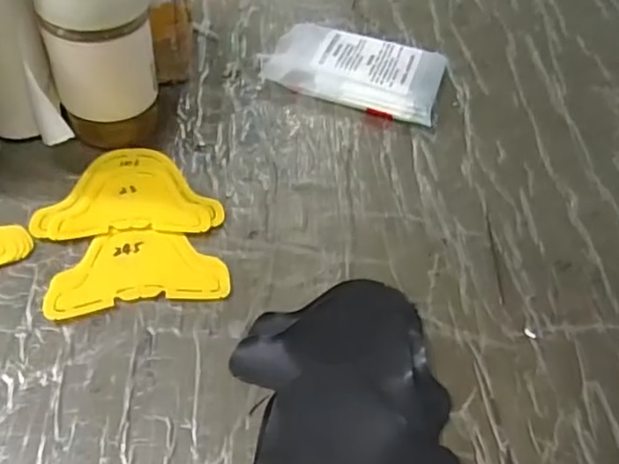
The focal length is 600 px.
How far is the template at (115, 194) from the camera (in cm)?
50.3
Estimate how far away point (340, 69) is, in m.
0.61
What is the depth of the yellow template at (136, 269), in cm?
45.2
